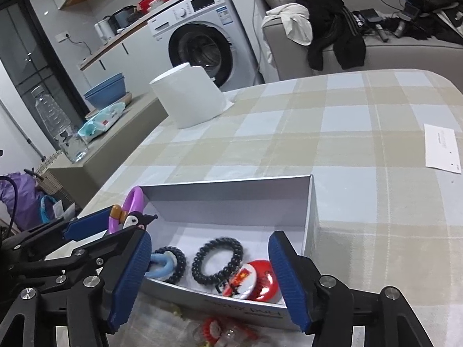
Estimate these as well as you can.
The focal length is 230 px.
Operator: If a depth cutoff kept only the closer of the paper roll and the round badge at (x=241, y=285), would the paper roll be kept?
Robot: no
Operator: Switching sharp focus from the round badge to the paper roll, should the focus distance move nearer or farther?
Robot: farther
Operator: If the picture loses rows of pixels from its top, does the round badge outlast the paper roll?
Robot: yes
